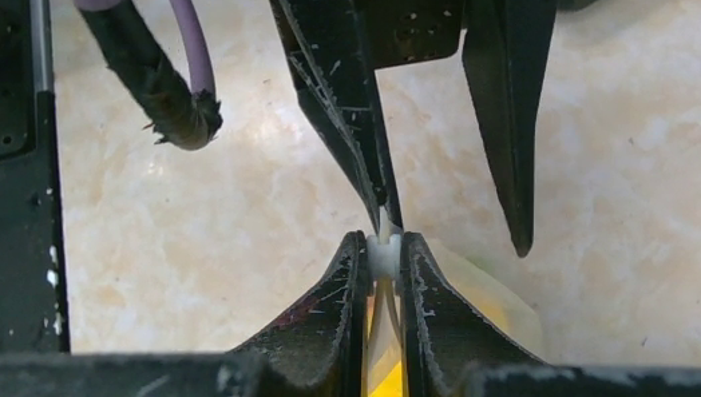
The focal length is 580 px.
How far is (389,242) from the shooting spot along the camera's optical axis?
5.46 inches

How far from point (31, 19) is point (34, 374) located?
52.3cm

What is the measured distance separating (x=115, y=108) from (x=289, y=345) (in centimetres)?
41.0

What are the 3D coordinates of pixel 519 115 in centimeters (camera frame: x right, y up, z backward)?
(4.7, 2.3, -15.5)

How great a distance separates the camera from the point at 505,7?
0.14m

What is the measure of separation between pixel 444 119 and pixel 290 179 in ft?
0.38

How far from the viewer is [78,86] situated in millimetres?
456

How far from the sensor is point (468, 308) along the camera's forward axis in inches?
3.78

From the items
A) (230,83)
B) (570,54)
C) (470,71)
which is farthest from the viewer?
(230,83)

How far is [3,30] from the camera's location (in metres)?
0.46

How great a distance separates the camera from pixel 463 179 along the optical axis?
38.5 centimetres

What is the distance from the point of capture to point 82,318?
0.41 metres

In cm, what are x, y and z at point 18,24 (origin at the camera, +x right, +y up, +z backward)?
(-25.9, 13.7, -46.9)

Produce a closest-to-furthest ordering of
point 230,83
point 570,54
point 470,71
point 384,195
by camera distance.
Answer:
point 384,195
point 470,71
point 570,54
point 230,83

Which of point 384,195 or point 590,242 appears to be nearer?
point 384,195

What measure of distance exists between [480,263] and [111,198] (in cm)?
26.3

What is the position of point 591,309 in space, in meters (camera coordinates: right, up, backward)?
(0.150, -0.069, -0.350)

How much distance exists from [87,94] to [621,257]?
40.0cm

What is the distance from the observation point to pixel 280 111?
0.42 m

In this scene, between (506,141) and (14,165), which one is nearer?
(506,141)

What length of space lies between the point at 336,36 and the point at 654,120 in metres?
0.31

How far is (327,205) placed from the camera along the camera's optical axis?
398mm

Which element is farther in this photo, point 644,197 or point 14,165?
point 14,165
